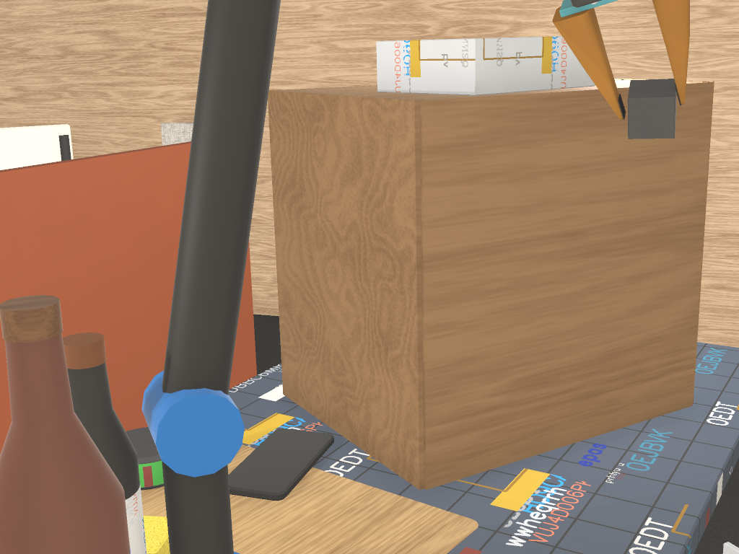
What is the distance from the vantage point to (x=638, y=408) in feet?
3.431

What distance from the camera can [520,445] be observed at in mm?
961

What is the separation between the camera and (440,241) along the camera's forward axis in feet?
2.805

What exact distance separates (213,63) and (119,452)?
0.281m

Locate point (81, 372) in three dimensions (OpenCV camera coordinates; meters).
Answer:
(-0.199, 0.066, 0.638)

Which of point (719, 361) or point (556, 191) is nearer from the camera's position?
point (556, 191)

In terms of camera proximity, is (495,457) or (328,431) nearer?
(495,457)

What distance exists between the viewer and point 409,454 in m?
0.913

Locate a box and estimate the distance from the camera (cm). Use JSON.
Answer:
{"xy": [478, 66], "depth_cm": 86.2}

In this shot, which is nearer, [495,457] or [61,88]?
[495,457]

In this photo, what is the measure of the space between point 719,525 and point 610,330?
1.264m

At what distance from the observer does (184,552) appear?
678 millimetres

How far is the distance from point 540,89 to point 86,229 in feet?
2.501

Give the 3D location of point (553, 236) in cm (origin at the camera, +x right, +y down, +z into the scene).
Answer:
(18.5, -4.1, 92.6)

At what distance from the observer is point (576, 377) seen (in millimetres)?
984

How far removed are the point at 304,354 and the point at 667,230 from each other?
1.431 ft

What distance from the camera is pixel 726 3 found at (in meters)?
2.903

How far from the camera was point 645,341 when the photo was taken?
3.377 ft
